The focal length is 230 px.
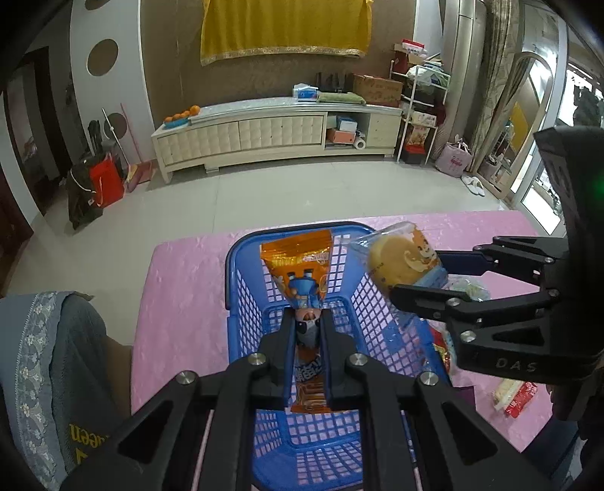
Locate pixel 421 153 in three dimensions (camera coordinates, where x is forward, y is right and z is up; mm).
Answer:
(1479, 884, 748)

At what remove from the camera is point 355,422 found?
215 mm

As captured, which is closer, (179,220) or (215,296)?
(215,296)

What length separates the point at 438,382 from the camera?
5.8 cm

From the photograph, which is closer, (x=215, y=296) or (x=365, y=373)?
(x=365, y=373)

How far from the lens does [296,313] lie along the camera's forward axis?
10.3cm

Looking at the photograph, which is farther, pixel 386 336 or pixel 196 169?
pixel 196 169

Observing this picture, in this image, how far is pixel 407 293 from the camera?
0.12m

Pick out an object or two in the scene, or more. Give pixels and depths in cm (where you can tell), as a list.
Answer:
- blue basket (241, 286)
- yellow cloth (283, 27)
- long cream cabinet (272, 132): 125.9 cm
- orange snack packet (302, 275): 10.6 cm

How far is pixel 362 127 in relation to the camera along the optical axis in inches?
54.73

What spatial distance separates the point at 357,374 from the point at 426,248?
11.7 centimetres

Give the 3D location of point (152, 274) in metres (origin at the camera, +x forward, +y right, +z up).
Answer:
(0.348, -0.273, -0.038)

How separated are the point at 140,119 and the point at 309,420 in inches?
74.42

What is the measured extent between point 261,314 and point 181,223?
0.97 metres

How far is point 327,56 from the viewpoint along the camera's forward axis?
1.17 meters

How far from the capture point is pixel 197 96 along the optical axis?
1.20m

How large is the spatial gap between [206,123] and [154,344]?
1.26m

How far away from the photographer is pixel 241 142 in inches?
49.60
